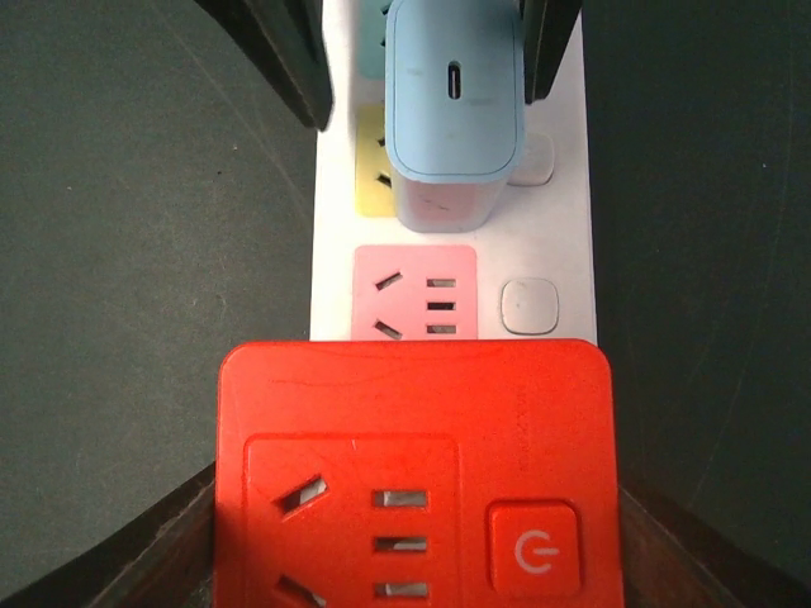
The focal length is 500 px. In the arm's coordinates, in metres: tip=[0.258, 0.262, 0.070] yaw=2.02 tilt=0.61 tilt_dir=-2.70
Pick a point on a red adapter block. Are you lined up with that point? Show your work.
Red adapter block: pixel (420, 476)
Spot straight below the gripper: (414, 478)
Error right in the picture ≈ 0.001 m
Error up in the picture ≈ 0.004 m
Picture right, in the arm's axes = (cos(yaw), sin(yaw)) = (cos(2.02), sin(2.02)) = (-0.434, 0.901)
Picture up, in the arm's axes = (-sin(yaw), cos(yaw)) = (-0.901, -0.434)
Move = error right × picture right + error up × picture up = 0.001 × (-0.434, 0.901) + 0.004 × (-0.901, -0.434) = (-0.004, -0.001) m
Goal = tip + move = (0.258, 0.262) + (-0.004, -0.001) = (0.254, 0.261) m
Distance to move = √((-0.004)² + (-0.001)²) = 0.004 m
Lined up (within 0.02 m)? 0.004 < 0.02, so yes
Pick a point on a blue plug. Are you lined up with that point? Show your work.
Blue plug: pixel (453, 108)
Spot straight below the gripper: (414, 478)
Error right in the picture ≈ 0.008 m
Error up in the picture ≈ 0.069 m
Picture right, in the arm's axes = (cos(yaw), sin(yaw)) = (cos(2.02), sin(2.02)) = (-0.434, 0.901)
Picture up, in the arm's axes = (-sin(yaw), cos(yaw)) = (-0.901, -0.434)
Move = error right × picture right + error up × picture up = 0.008 × (-0.434, 0.901) + 0.069 × (-0.901, -0.434) = (-0.066, -0.023) m
Goal = tip + move = (0.258, 0.262) + (-0.066, -0.023) = (0.192, 0.239) m
Distance to move = √((-0.066)² + (-0.023)²) = 0.070 m
Lined up (within 0.02 m)? 0.070 ≥ 0.02, so no
